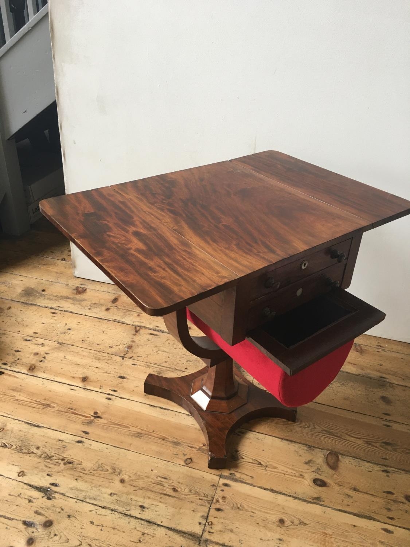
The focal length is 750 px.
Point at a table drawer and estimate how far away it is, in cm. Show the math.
Position in the image: (314, 329)
Edge pixels: (261, 350), (377, 308)
Apparent size = sqrt((377 - 261)^2 + (350 - 308)^2) = 123 px
True size: about 31.9 cm
Depth = focal length * true size / apparent size = 750 * 31.9 / 123 = 194.5 cm
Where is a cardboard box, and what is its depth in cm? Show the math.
Position in the image: (43, 186)
Edge pixels: (24, 196), (63, 175)
Apparent size = sqrt((63 - 24)^2 + (196 - 175)^2) = 44 px
True size: about 20.1 cm
Depth = focal length * true size / apparent size = 750 * 20.1 / 44 = 342.6 cm
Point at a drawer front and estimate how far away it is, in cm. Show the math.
Position in the image: (299, 270)
Edge pixels: (251, 291), (349, 247)
Apparent size = sqrt((349 - 251)^2 + (291 - 247)^2) = 107 px
True size: about 27.3 cm
Depth = focal length * true size / apparent size = 750 * 27.3 / 107 = 191.4 cm
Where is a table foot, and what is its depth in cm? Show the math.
Position in the image: (215, 419)
Edge pixels: (144, 390), (293, 421)
Apparent size = sqrt((293 - 144)^2 + (421 - 390)^2) = 152 px
True size: about 48.2 cm
Depth = focal length * true size / apparent size = 750 * 48.2 / 152 = 237.8 cm
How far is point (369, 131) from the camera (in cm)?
243.3
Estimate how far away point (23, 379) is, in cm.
247.7
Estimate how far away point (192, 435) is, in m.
2.305
